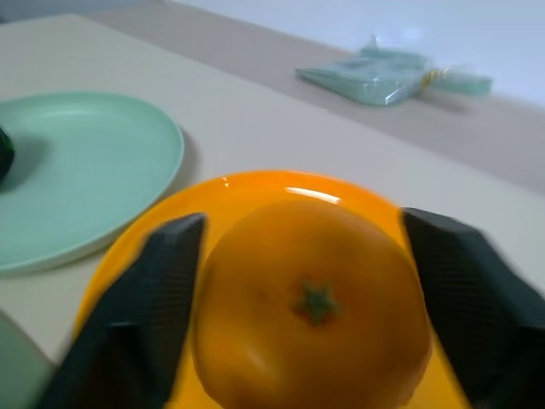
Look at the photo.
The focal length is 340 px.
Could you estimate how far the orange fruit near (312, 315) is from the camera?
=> Around 8.2 cm
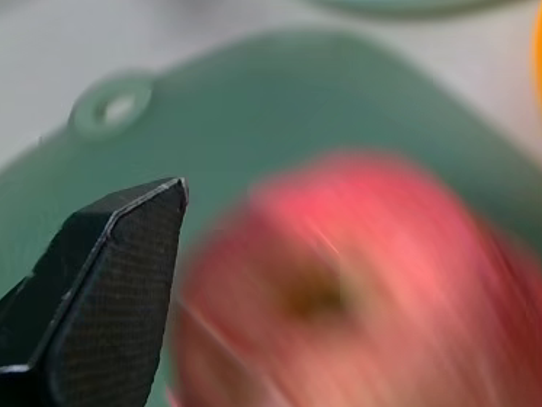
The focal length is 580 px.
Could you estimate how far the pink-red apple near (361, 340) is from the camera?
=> Around 10.2 cm
